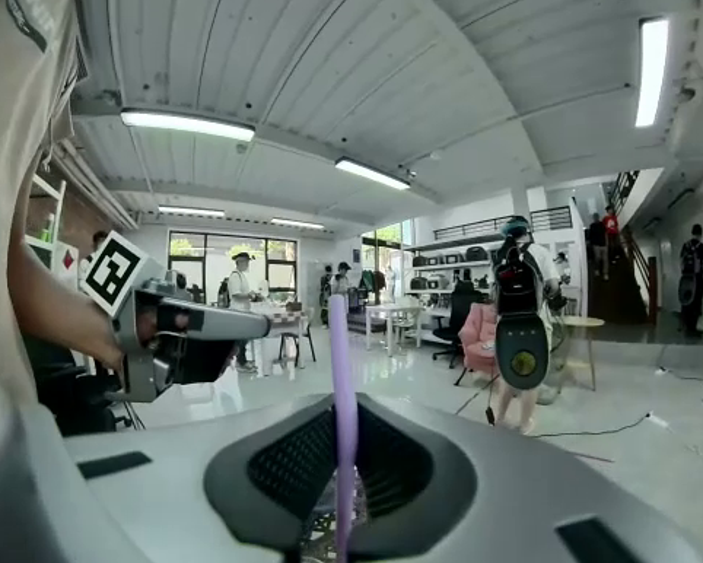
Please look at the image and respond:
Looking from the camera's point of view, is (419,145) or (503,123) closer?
(503,123)

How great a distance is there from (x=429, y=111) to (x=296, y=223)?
3.687 m

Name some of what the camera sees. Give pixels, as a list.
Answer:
- backpack (524,321)
- purple straw (343,414)

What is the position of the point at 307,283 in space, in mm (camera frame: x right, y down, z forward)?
(-1136, 53, 5559)

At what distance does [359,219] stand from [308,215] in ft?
4.035

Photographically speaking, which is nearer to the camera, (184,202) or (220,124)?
(220,124)

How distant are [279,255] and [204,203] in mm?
2311

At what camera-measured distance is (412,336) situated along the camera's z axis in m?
3.973

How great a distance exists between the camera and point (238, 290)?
241.9cm

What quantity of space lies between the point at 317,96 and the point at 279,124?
588 mm

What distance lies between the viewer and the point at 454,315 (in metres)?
3.041

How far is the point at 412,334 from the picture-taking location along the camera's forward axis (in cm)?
396.0

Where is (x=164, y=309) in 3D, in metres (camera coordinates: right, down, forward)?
(-0.163, 0.023, 0.157)

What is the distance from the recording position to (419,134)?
228.7cm

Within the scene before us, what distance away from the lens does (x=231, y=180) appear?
10.490 ft

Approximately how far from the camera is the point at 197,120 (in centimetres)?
140.5

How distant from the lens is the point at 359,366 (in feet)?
9.461

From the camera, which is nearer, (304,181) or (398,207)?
(304,181)
